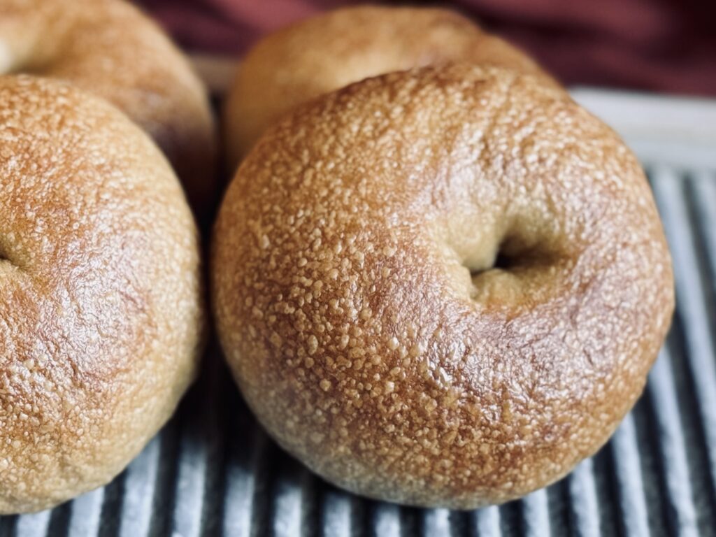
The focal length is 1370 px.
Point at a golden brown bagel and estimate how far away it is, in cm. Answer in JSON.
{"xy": [429, 290], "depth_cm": 29.4}
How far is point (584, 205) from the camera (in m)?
0.30
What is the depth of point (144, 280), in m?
0.30
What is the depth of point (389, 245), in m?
0.29
